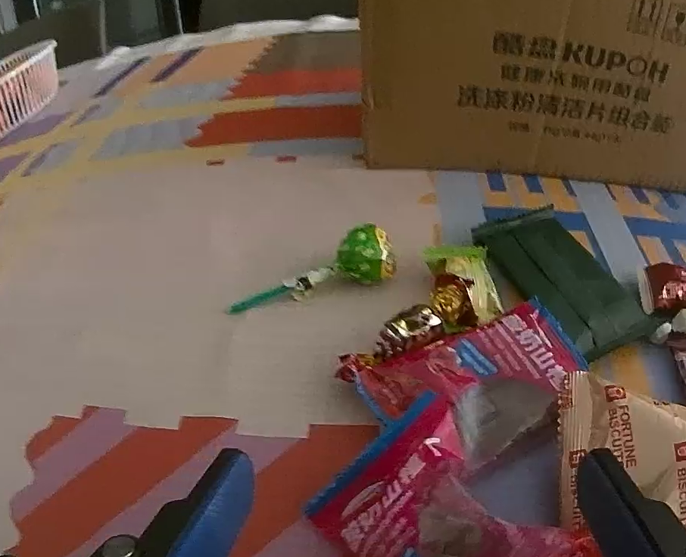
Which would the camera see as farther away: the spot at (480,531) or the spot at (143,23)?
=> the spot at (143,23)
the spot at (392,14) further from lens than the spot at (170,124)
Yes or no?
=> no
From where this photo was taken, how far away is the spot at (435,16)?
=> 8.0 inches
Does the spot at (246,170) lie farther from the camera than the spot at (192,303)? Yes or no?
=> yes
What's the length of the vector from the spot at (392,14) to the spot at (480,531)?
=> 8.8 inches
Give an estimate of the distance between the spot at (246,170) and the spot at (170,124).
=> 5.2 inches
